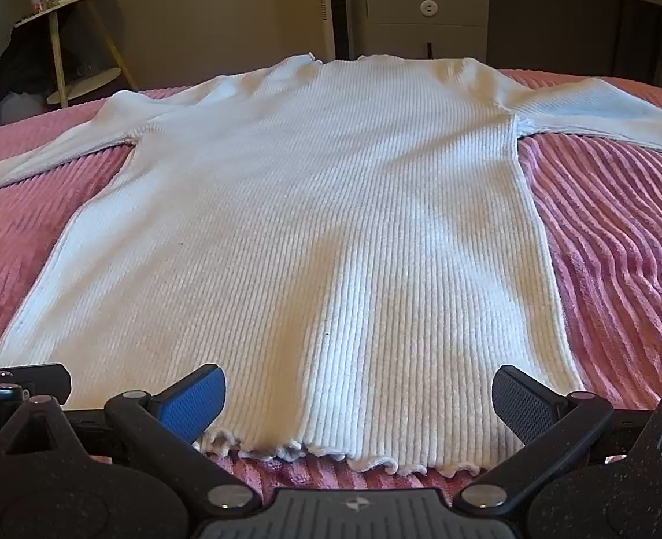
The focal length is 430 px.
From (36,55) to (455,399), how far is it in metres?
2.207

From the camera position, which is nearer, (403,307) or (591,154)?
(403,307)

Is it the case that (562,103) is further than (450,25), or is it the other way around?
(450,25)

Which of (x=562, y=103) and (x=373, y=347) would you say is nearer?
(x=373, y=347)

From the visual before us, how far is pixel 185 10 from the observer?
1619mm

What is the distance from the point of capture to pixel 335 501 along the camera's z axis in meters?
0.056

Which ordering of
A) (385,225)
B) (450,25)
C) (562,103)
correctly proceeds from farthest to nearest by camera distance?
(450,25)
(562,103)
(385,225)

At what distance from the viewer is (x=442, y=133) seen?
402 millimetres

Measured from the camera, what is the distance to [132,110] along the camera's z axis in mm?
485

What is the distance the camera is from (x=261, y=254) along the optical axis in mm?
290

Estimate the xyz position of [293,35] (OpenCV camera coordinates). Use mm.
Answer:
(-175, -1026, 1695)

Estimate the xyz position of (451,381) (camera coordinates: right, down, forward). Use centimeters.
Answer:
(6.1, 5.7, 21.0)

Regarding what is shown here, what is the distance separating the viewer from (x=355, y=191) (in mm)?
332

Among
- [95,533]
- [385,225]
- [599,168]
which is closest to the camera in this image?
[95,533]

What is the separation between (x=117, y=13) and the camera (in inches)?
63.36

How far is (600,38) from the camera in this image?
1.439 meters

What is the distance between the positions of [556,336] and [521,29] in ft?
5.884

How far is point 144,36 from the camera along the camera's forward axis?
66.79 inches

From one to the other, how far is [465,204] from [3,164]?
617mm

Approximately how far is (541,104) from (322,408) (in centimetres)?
41.0

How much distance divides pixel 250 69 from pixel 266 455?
1947 mm

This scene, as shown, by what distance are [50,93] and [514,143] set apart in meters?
2.058

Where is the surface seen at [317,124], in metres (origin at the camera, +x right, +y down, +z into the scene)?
(-0.015, -0.151, 0.432)
